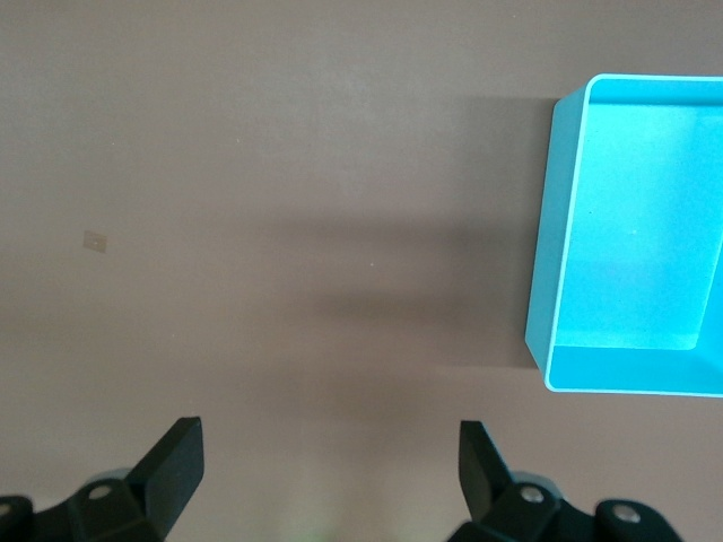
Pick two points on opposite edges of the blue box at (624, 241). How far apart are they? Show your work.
Physical size ≈ 32.2 cm
Edge pixels: (624, 75), (624, 392)
Size in the image = 392 − 75 = 317 px
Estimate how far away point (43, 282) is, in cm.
57.2
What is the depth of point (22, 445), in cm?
63.6
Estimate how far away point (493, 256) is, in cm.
54.0
